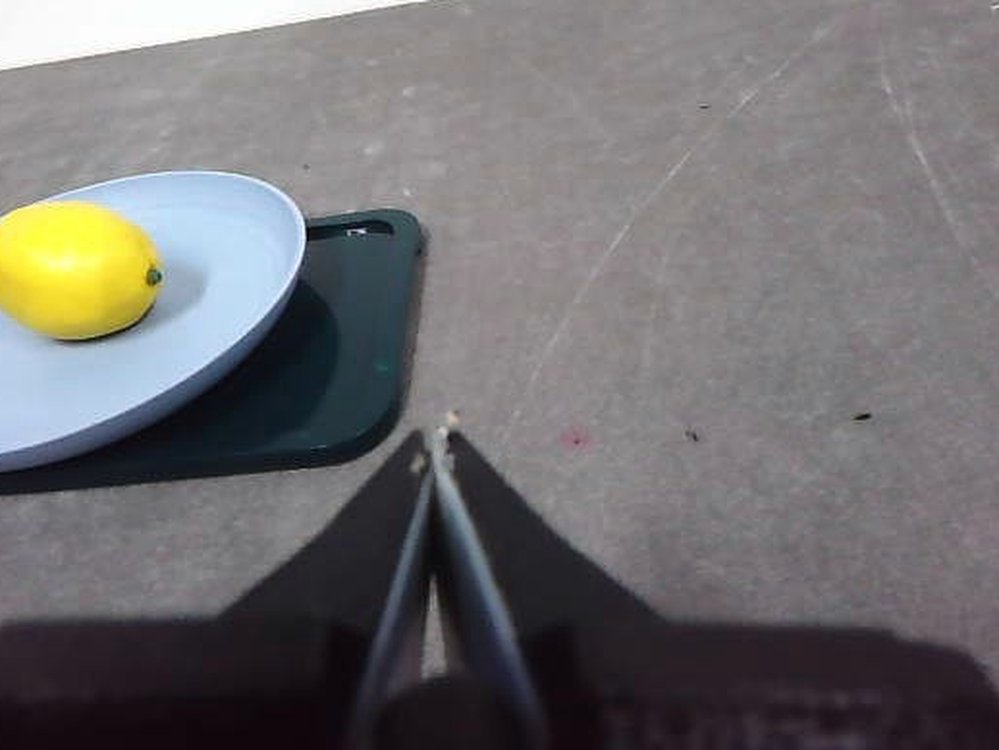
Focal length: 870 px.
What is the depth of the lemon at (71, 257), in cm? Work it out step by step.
Physical size ≈ 5.6 cm
Edges: (71, 201), (71, 338)
Apparent size = 338 − 201 = 137 px
Distance from the camera = focal length × physical size / apparent size = 870 × 5.6 / 137 = 35.6 cm
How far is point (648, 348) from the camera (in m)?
0.320
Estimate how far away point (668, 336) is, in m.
0.324
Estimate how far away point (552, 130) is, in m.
0.486
